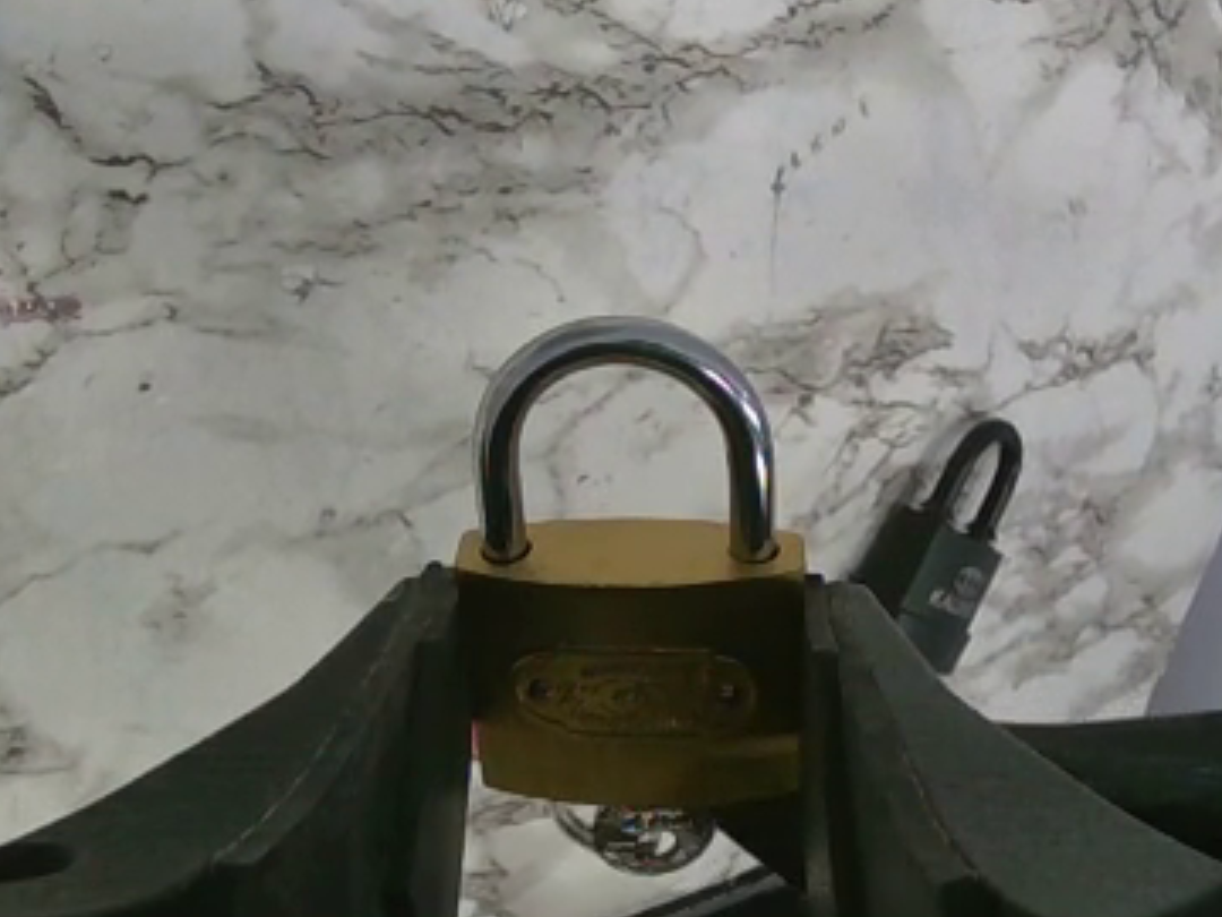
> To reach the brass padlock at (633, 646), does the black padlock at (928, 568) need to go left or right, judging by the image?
Left.
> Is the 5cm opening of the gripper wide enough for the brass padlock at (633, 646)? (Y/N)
Y.
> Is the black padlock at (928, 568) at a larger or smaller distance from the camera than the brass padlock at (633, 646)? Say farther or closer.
Farther.
